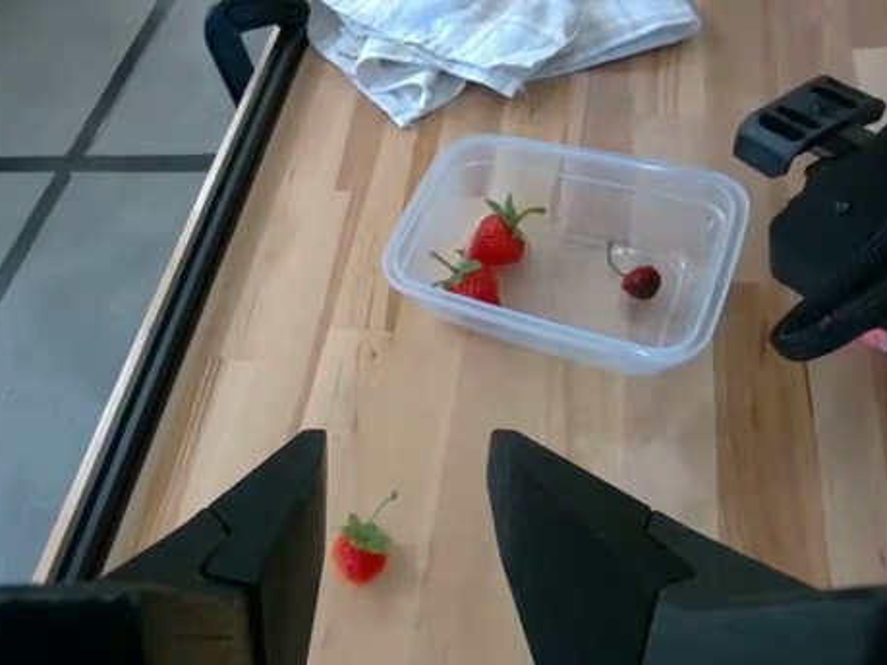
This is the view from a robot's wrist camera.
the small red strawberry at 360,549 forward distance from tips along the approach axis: 6.5 inches
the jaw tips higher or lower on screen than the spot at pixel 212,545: higher
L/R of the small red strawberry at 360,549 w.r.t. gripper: left
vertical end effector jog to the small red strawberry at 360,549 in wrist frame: 5.7 inches down
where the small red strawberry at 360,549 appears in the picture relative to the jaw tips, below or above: below
